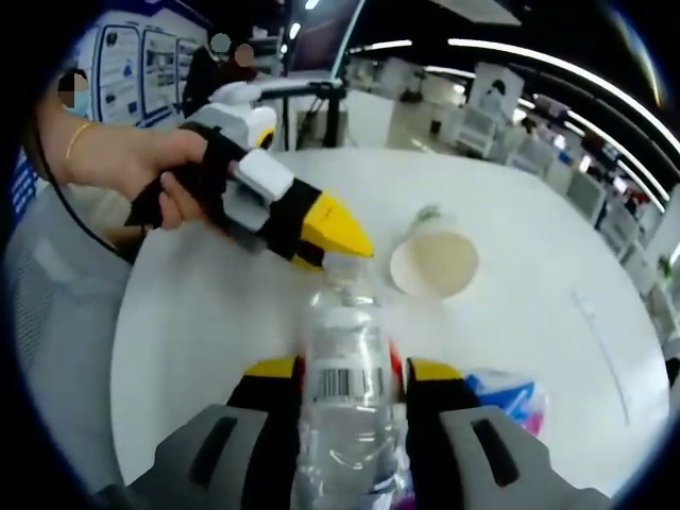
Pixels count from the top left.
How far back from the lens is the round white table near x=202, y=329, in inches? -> Roughly 5.7 in.
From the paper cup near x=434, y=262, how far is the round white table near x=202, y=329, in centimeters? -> Just about 19.2 cm.
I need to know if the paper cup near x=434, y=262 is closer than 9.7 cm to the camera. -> No
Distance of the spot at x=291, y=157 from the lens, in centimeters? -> Close to 38.5 cm.
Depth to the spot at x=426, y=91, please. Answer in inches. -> Its depth is about 141.0 in.
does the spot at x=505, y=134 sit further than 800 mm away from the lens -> Yes
